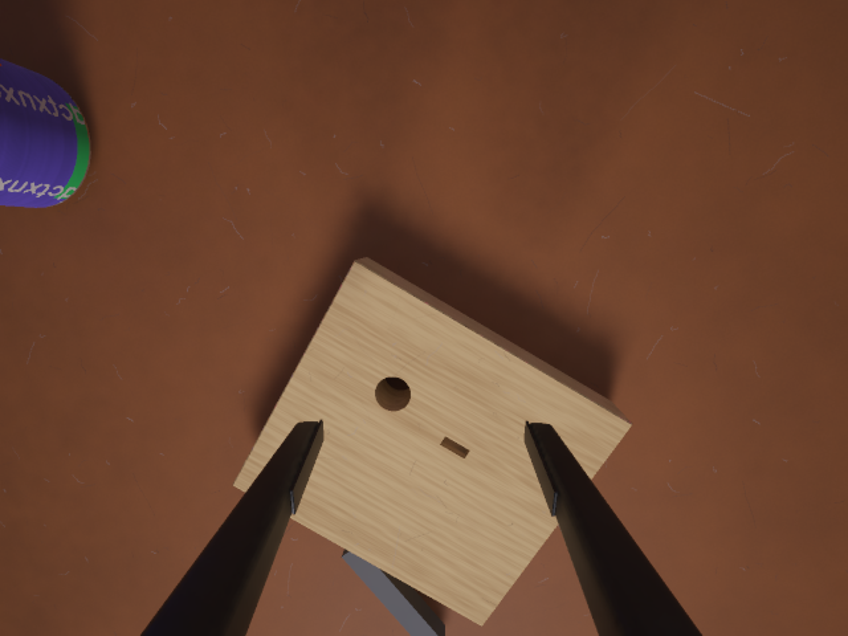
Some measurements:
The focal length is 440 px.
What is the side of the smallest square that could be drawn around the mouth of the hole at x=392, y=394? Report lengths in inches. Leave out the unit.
0.5
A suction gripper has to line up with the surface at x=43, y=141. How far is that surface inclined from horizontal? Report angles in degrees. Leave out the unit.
90
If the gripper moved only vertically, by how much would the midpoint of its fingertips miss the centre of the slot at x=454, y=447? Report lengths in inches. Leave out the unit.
1.0
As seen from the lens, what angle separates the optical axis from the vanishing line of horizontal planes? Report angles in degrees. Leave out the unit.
79
